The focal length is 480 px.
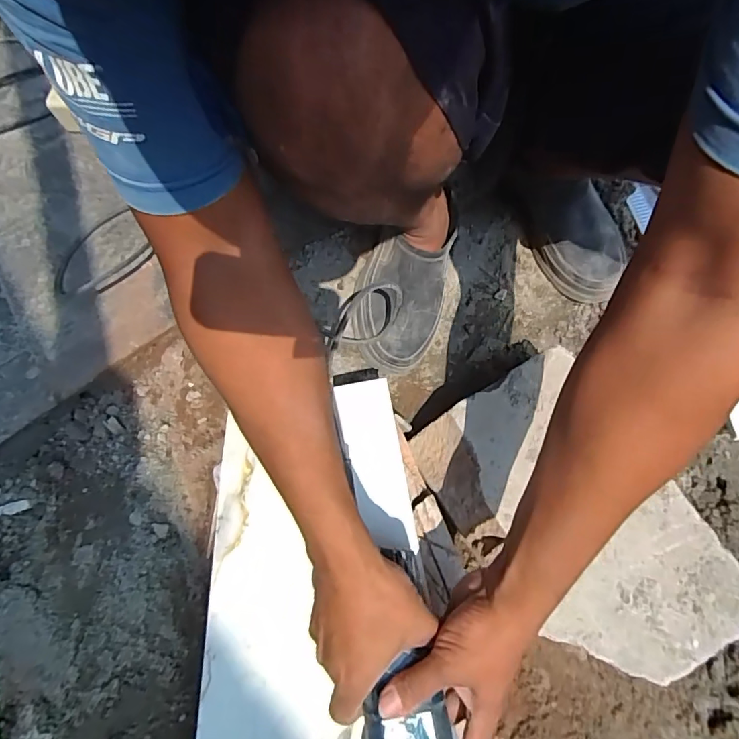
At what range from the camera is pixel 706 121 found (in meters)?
0.20

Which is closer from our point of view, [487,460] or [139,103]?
[139,103]

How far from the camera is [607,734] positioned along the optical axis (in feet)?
1.60

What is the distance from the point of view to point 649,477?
0.924 feet

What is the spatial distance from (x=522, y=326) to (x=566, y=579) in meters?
0.36

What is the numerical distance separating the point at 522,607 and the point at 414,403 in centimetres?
30.3

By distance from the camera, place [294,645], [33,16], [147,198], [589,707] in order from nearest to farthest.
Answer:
[33,16], [147,198], [294,645], [589,707]

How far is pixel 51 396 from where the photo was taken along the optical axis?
0.57 metres

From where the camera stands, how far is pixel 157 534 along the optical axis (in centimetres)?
53.2

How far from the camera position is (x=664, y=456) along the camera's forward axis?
0.27m

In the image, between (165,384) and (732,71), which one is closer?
(732,71)

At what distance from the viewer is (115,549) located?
0.53 m

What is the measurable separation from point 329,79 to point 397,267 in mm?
379

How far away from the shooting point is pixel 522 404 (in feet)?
1.64

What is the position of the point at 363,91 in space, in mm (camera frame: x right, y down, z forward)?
(-2, -123, 208)

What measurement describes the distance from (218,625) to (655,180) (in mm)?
537

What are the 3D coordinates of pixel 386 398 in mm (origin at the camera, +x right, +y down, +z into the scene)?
(18, 29, 504)

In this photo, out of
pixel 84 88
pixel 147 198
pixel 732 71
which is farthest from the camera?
pixel 147 198

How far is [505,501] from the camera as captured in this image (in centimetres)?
47.5

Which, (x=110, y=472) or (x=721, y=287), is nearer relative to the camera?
(x=721, y=287)

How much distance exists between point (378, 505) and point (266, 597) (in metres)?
0.13

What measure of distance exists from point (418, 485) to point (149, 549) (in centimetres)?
29.6

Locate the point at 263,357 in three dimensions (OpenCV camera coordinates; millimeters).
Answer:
(-70, -8, 323)
